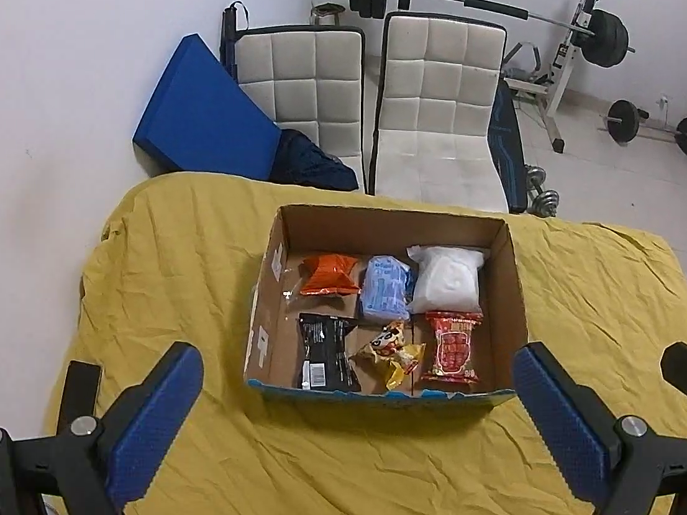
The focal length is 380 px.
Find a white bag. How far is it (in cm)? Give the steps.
Pixel: (448, 272)
Edge pixels: (445, 246), (445, 310)
Size in the image = 310 − 246 = 64 px
True size ≈ 9.2 cm
Distance = focal length × true size ÷ size in the image = 380 × 9.2 ÷ 64 = 54.6 cm
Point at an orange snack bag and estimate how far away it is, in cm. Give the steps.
Pixel: (330, 269)
Edge pixels: (329, 254), (329, 295)
Size in the image = 295 − 254 = 41 px
True size ≈ 5.8 cm
Distance = focal length × true size ÷ size in the image = 380 × 5.8 ÷ 41 = 53.8 cm
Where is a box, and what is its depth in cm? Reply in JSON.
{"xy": [303, 230], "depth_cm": 56.8}
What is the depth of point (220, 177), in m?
0.680
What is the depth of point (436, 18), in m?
1.000
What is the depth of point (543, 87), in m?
2.023
